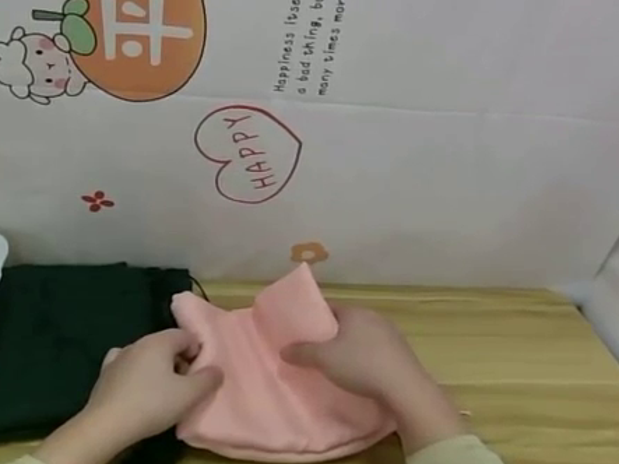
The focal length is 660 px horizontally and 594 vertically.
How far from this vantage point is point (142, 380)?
0.54 metres

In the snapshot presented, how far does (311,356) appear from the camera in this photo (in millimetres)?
630

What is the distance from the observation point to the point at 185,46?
0.58 meters

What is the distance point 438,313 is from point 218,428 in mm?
332

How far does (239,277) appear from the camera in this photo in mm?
830

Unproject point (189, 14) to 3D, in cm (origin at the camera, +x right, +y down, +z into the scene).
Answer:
(-10.6, -21.5, 56.4)

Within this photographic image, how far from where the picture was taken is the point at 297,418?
0.64 metres

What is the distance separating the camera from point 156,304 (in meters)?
0.73

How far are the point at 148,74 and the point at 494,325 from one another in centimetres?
51.8

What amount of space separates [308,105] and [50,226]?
32.8 centimetres

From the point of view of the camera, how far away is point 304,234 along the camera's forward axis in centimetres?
78.1

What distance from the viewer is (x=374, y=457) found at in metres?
0.66

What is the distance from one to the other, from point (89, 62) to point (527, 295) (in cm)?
62.5

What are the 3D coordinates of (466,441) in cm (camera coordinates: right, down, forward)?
(11.1, 16.8, 53.5)

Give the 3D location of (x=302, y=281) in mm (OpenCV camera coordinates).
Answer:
(-9, 54, 685)

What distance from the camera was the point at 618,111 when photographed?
719 mm

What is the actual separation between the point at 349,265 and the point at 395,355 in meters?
0.26
